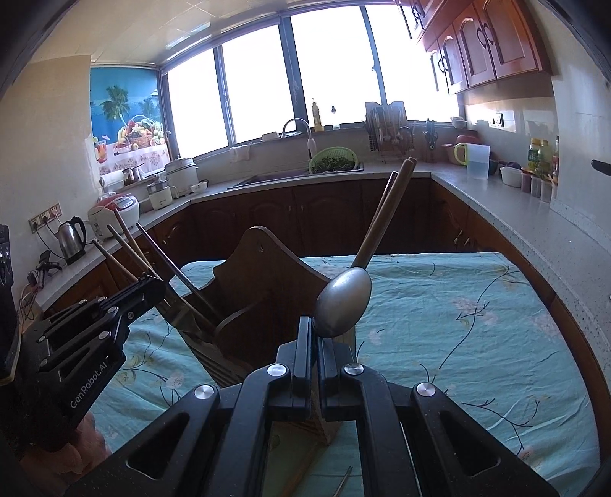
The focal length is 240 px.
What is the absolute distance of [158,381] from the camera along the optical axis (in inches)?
9.88

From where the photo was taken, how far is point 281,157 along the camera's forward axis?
1.610 meters

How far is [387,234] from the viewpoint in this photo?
1203mm

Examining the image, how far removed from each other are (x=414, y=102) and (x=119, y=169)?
234.7 centimetres

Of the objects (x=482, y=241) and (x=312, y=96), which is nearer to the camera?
(x=482, y=241)

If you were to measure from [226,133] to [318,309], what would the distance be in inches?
84.34

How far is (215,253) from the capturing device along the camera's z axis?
59.01 inches

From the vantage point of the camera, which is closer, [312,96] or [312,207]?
[312,207]

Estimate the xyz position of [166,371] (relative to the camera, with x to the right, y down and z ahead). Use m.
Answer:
(-0.210, 0.159, 0.269)

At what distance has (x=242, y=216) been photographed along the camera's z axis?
1.320 m

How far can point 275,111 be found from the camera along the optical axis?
5.298ft

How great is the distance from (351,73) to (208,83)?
49.63 inches

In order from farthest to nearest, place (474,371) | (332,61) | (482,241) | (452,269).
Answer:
(332,61)
(482,241)
(452,269)
(474,371)

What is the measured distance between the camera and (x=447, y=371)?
0.215m

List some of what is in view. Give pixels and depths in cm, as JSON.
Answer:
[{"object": "metal spoon", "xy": [344, 306], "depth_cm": 10.0}, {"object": "teal cloth", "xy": [458, 306], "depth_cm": 29.6}]

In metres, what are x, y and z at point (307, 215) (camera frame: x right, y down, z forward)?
(-0.012, -0.247, 1.245)

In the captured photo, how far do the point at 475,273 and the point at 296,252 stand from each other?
1.096 m

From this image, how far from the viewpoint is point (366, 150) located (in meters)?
1.426
